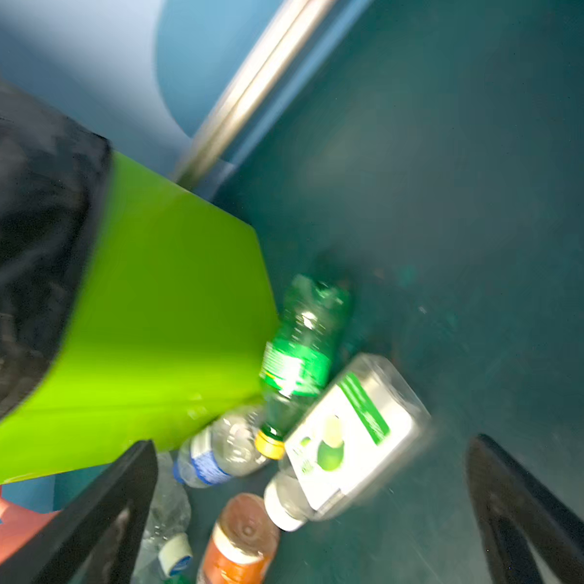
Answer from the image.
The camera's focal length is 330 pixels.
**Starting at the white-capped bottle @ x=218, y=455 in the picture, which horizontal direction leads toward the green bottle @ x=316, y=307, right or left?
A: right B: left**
A: right

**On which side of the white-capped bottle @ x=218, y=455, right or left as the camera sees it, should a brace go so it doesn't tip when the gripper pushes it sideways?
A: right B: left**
B: left

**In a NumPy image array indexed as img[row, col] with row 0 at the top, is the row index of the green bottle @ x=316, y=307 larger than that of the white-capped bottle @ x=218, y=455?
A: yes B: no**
B: no

